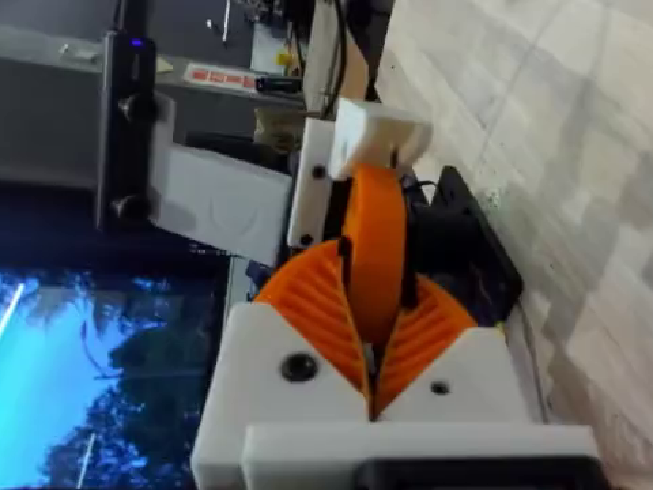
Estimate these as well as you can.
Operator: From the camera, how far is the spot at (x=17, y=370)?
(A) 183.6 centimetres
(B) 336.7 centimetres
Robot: B
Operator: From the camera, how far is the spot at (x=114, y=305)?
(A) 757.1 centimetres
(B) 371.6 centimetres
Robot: B
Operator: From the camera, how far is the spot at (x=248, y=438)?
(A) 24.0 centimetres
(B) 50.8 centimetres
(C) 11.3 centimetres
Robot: C
